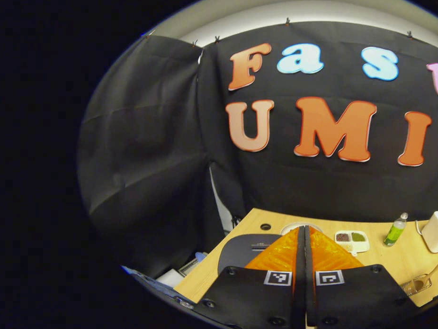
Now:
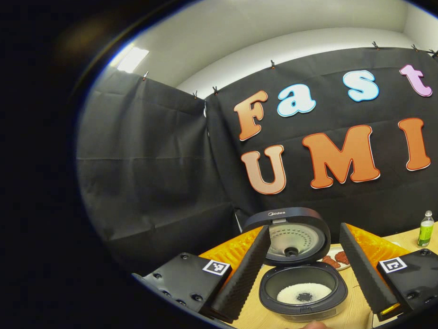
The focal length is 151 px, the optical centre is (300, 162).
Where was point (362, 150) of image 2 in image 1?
[359, 128]
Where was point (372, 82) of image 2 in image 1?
[393, 64]
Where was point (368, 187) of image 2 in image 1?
[352, 168]
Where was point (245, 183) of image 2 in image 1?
[225, 134]
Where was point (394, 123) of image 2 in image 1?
[401, 111]
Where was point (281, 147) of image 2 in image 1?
[271, 103]
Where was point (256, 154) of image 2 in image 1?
[243, 105]
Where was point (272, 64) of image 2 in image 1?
[287, 21]
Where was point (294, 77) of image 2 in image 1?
[307, 36]
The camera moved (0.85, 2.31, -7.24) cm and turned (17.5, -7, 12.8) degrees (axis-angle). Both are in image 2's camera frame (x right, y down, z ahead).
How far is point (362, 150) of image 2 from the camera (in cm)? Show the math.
In image 1: (359, 128)
Lens distortion: too large to triangulate
Depth by eye ~ 68.0 cm
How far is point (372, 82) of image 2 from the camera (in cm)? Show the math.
In image 1: (393, 64)
Lens distortion: too large to triangulate
Depth by eye ~ 66.4 cm
